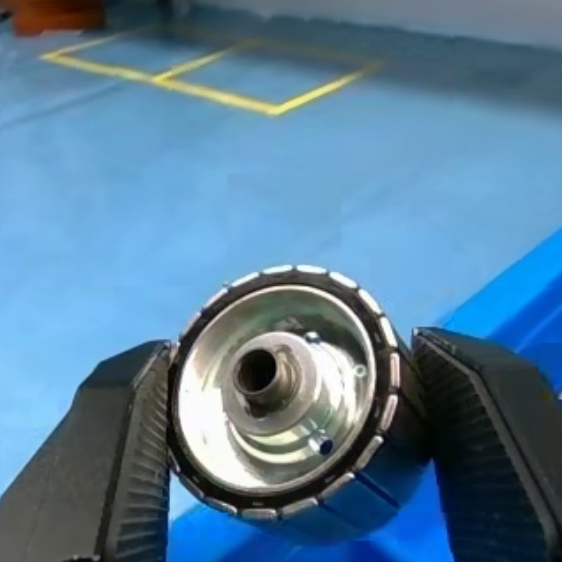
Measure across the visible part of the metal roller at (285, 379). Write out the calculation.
Real size ≈ 4.0 cm
Endpoints: (264, 271), (319, 543)
Size in pixels = sqrt((319 - 264)^2 + (543 - 271)^2) = 278 px
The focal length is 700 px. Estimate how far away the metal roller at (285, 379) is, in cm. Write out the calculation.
Depth = focal length * real size / size in pixels = 700 * 4.0 / 278 = 10.1 cm
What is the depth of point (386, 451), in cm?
8.8
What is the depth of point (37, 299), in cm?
37.1
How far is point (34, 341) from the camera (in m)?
0.341
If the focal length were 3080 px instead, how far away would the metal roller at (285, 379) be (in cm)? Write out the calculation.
Depth = focal length * real size / size in pixels = 3080 * 4.0 / 278 = 44.3 cm
